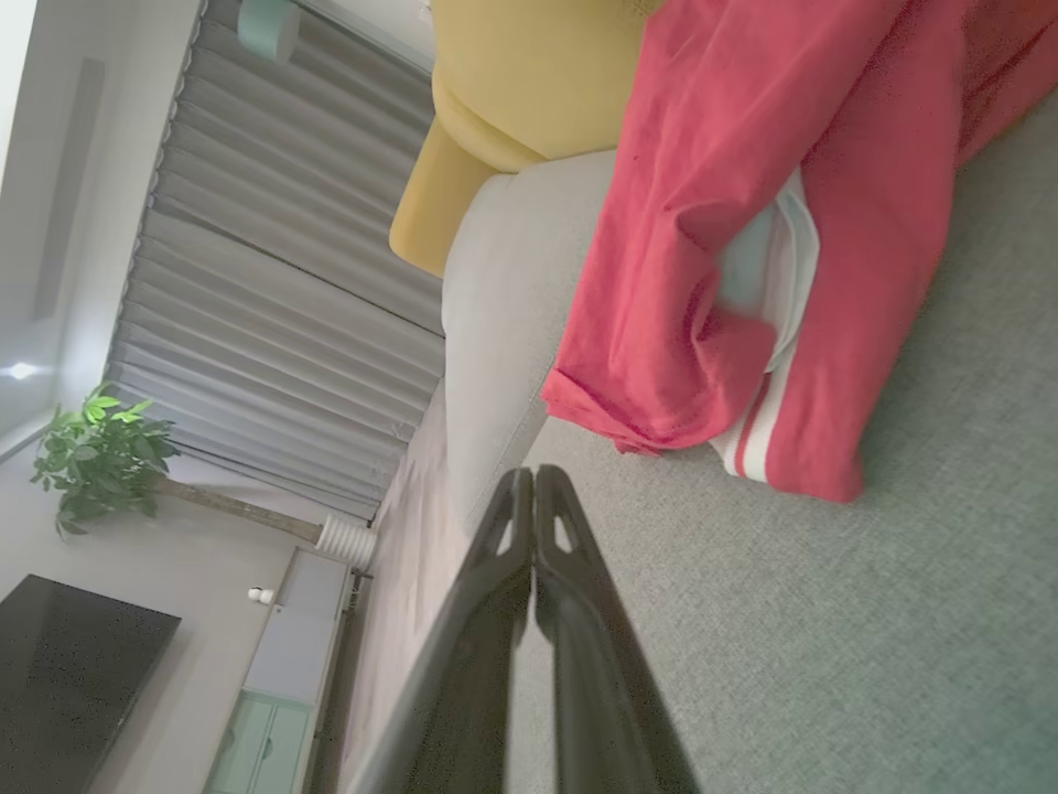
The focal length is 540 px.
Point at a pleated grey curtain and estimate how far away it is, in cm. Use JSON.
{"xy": [285, 276], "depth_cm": 360.8}
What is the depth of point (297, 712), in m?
2.353
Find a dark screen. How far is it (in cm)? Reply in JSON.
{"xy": [11, 684], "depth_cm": 206.9}
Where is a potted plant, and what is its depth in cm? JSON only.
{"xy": [104, 458], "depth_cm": 303.5}
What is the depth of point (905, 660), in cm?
13.5
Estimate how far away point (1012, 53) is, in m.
0.153
